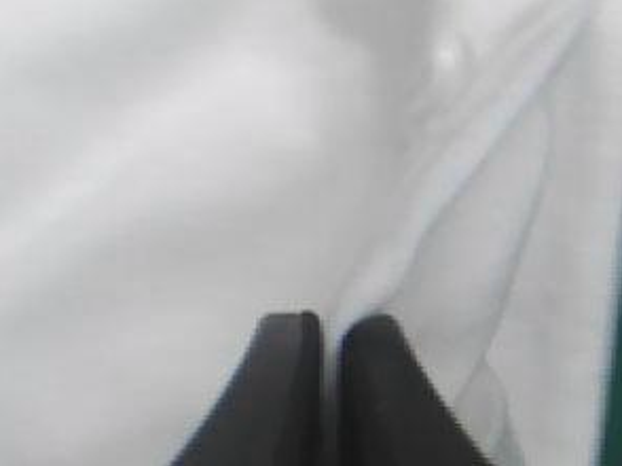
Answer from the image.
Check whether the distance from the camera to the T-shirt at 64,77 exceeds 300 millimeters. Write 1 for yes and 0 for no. 0
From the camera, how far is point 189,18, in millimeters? 186 millimeters
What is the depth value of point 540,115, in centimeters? 17.0 centimeters
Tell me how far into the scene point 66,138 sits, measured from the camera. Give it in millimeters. 200 millimeters
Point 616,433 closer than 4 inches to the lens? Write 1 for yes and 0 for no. 0
